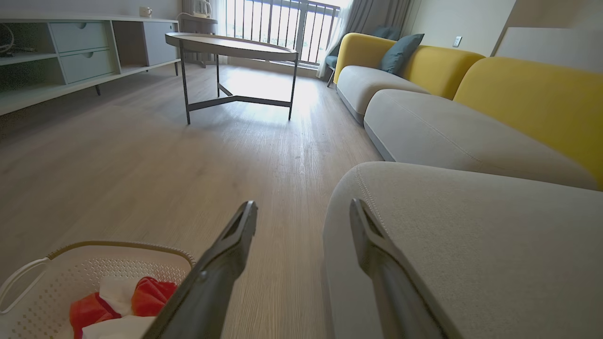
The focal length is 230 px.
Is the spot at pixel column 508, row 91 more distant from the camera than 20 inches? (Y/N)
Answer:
Y
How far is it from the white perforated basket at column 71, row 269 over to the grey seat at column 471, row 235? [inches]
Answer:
28.3
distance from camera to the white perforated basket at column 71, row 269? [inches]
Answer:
17.6
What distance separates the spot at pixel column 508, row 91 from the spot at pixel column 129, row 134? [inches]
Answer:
78.7
